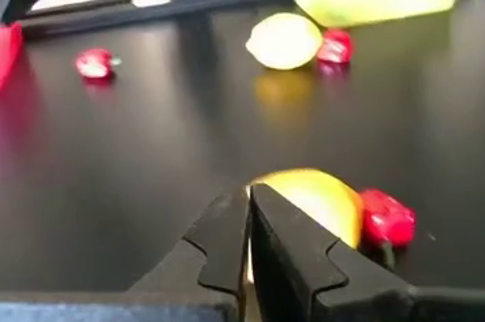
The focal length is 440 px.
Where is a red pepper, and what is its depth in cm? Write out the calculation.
Pixel: (388, 223)
Edge pixels: (366, 191), (405, 245)
Apparent span = √((405 - 366)² + (245 - 191)²) = 67 px
Real span ≈ 3.7 cm
Depth = focal length × real span / apparent span = 440 × 3.7 / 67 = 24.3 cm
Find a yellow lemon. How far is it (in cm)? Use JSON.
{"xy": [309, 187], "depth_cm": 22.9}
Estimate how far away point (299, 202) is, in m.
0.221
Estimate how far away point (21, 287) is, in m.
0.262
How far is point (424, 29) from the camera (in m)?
0.498
